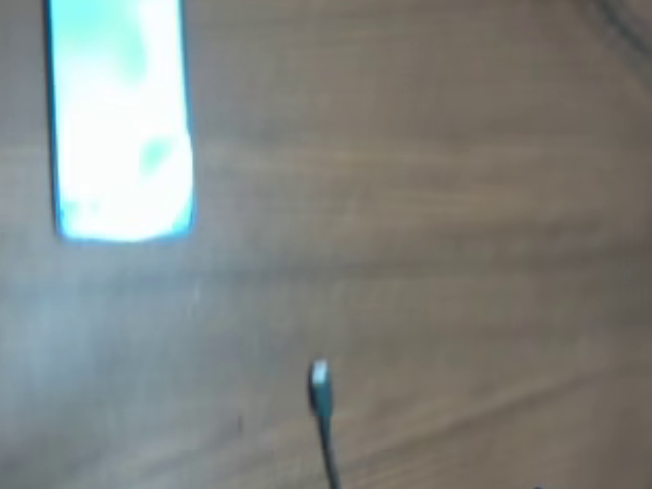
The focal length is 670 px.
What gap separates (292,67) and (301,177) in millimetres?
67

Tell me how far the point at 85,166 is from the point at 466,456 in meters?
0.30

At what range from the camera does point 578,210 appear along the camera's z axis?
1.697 ft

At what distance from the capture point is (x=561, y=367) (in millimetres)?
494

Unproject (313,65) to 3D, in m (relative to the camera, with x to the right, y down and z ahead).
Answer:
(-0.010, -0.109, 0.425)

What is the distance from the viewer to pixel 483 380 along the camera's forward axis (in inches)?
18.12

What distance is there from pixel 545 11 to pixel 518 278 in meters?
0.19

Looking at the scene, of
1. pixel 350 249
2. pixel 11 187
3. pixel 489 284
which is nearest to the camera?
pixel 11 187

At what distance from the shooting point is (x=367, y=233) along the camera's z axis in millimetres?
430

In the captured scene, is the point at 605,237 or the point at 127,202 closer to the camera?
the point at 127,202

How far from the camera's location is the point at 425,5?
0.47 meters

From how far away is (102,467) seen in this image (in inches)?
13.12

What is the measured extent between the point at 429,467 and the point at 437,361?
0.218 feet

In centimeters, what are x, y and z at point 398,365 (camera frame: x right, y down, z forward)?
(4.3, 7.6, 43.0)

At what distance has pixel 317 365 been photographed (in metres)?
0.40

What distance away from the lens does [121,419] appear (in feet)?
1.12

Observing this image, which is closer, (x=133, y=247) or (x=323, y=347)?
(x=133, y=247)

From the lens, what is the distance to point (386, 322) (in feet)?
1.41

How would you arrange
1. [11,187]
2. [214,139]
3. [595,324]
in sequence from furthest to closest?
[595,324] > [214,139] > [11,187]

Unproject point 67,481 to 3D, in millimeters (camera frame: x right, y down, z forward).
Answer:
(-133, 122, 324)

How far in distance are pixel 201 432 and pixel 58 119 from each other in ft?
0.61

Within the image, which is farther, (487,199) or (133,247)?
(487,199)

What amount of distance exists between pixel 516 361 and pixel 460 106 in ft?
0.57
